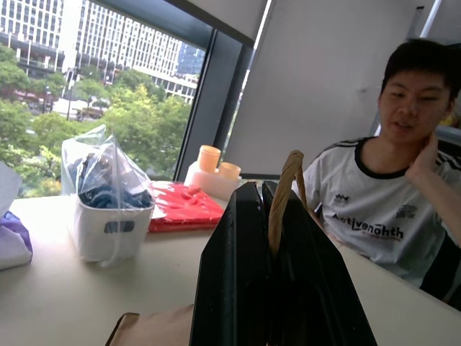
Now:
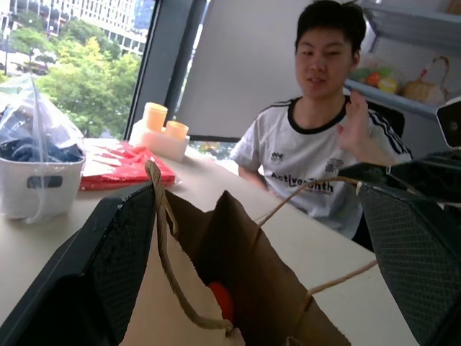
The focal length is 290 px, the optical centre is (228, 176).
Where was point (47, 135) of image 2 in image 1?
[122, 182]
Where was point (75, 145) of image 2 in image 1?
[146, 191]
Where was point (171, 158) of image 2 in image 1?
[223, 198]
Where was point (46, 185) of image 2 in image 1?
[121, 230]
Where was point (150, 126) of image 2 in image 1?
[203, 167]
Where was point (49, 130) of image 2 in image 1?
[122, 177]
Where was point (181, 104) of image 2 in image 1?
[228, 145]
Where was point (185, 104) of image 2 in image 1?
[232, 144]
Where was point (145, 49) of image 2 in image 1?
[192, 93]
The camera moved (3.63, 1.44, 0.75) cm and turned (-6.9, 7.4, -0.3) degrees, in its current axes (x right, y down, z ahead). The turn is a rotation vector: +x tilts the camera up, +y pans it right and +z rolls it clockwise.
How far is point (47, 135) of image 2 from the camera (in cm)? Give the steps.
In image 1: (122, 182)
Lens distortion: small
With the camera's turn undone = (122, 182) rotated by (6.9, -7.4, 0.3) degrees = (77, 146)
Parallax in x = 77 − 47 = 30 px
Pixels from centre = 77 − 228 = -151 px
Depth = (focal length × move right − pixels from centre × move ahead) ÷ parallax = (290 × 3.63 − (-151) × 0.75) ÷ 30 = (1052.7 − (-113.25)) ÷ 30 = 1165.95 ÷ 30 = 38.9 cm
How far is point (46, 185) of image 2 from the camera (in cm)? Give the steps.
In image 1: (121, 230)
Lens distortion: small
With the camera's turn undone = (121, 230) rotated by (6.9, -7.4, 0.3) degrees = (78, 196)
Parallax in x = 78 − 46 = 32 px
Pixels from centre = 78 − 228 = -150 px
Depth = (focal length × move right − pixels from centre × move ahead) ÷ parallax = (290 × 3.63 − (-150) × 0.75) ÷ 32 = (1052.7 − (-112.5)) ÷ 32 = 1165.2 ÷ 32 = 36.4 cm
